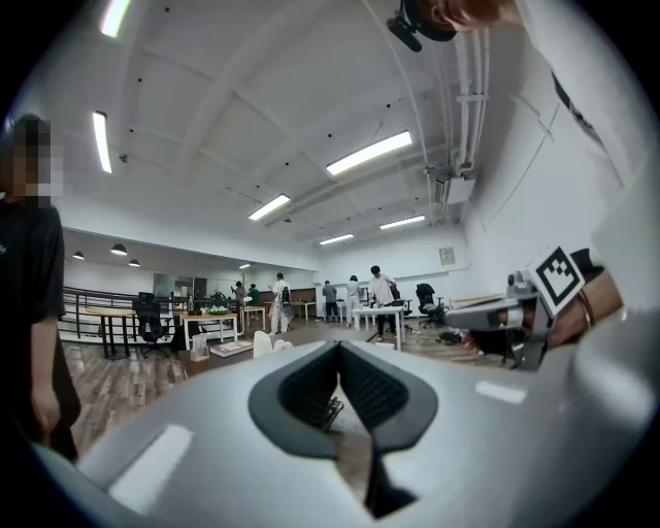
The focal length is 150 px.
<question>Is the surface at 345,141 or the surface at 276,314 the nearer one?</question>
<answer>The surface at 345,141.</answer>
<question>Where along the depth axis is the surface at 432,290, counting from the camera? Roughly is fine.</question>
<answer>13 feet.</answer>
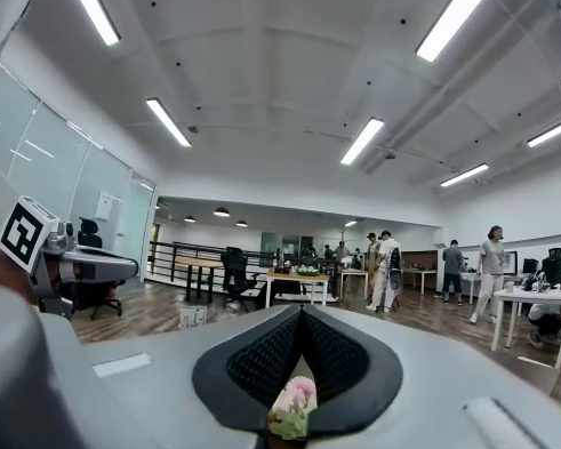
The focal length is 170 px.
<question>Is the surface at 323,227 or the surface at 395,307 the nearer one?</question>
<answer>The surface at 395,307.</answer>
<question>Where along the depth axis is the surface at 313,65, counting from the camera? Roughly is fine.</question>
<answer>6 feet.</answer>
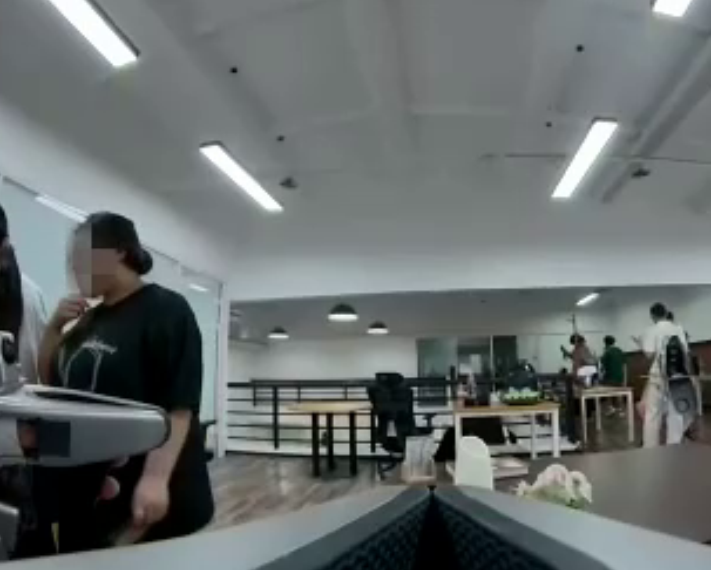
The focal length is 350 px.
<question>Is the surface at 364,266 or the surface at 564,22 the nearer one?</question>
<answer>The surface at 564,22.</answer>
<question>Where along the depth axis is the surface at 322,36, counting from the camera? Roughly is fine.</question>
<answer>9 feet.</answer>
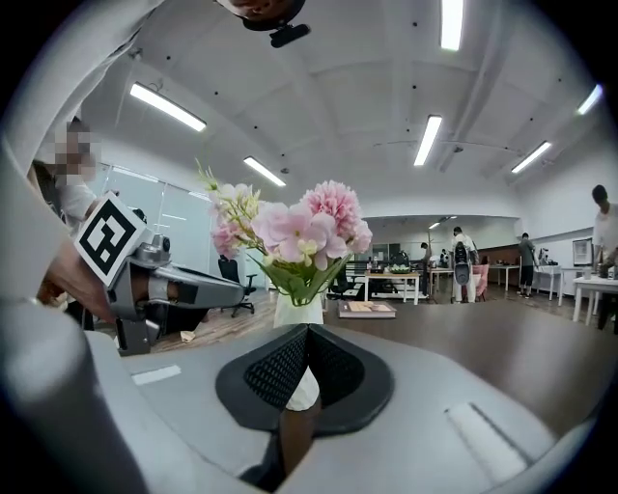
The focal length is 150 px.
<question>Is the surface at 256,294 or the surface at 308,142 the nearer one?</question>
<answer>The surface at 308,142.</answer>
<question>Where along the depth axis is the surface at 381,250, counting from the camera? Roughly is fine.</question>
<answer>19 feet.</answer>
